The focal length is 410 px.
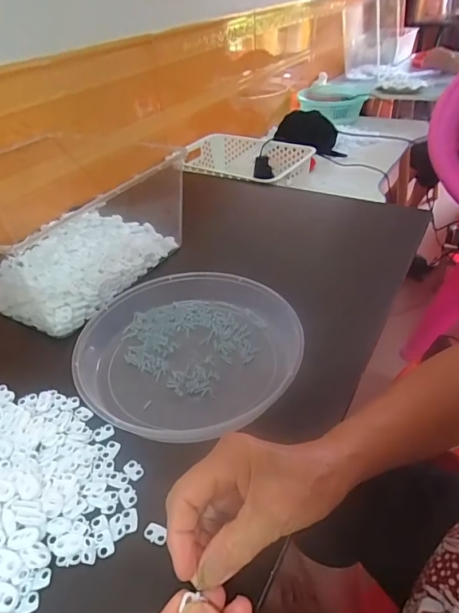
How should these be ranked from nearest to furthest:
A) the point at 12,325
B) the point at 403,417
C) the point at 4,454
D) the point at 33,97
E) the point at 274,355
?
the point at 403,417, the point at 4,454, the point at 274,355, the point at 12,325, the point at 33,97

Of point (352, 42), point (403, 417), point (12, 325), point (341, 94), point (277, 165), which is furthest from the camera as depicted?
point (352, 42)

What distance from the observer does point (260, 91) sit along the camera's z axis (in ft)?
5.143

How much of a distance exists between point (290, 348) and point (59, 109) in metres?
0.594

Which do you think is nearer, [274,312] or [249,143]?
[274,312]

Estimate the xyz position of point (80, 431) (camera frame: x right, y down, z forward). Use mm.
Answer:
(-141, 118, 390)

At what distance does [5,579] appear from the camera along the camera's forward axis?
0.287m

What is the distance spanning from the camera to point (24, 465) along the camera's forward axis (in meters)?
0.352

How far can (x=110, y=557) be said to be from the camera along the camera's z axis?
1.001 feet

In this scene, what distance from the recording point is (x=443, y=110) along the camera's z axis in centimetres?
99.4

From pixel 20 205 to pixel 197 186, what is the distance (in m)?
0.342

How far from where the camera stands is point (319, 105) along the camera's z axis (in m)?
1.318

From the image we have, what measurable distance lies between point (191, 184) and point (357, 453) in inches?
27.77

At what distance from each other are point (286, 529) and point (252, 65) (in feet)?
6.190

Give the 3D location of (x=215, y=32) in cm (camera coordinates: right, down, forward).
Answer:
(-3.5, -69.1, 103.7)

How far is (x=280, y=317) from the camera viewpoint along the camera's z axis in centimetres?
46.9

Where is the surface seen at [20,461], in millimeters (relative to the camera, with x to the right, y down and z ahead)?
(-182, 134, 356)

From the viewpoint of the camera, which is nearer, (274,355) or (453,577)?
(453,577)

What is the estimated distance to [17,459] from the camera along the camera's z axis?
35.8 centimetres

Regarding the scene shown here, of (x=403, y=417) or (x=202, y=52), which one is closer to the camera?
(x=403, y=417)

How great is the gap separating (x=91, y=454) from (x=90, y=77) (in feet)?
2.201

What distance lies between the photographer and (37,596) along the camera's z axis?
0.287m

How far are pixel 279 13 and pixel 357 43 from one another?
0.757 meters
